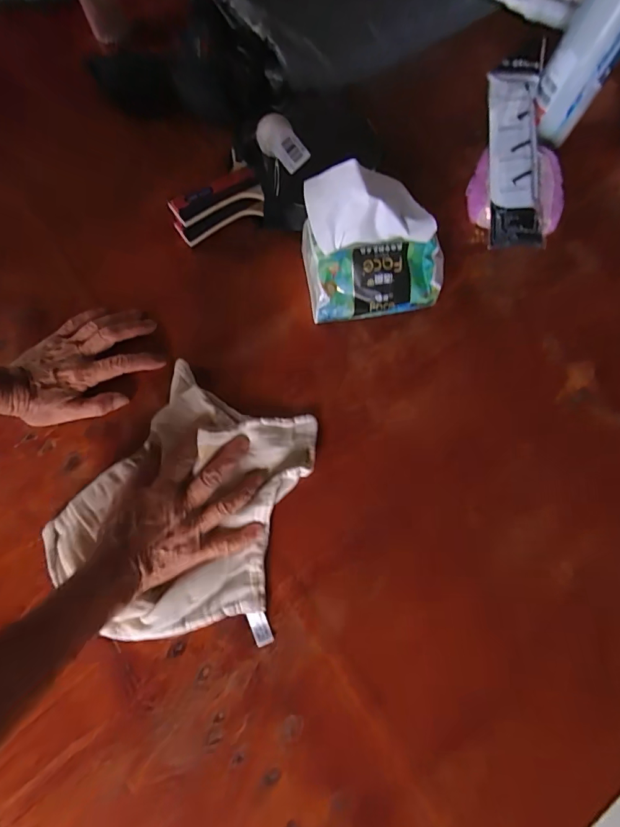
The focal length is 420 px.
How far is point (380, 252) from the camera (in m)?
0.371
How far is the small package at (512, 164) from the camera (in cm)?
47.2
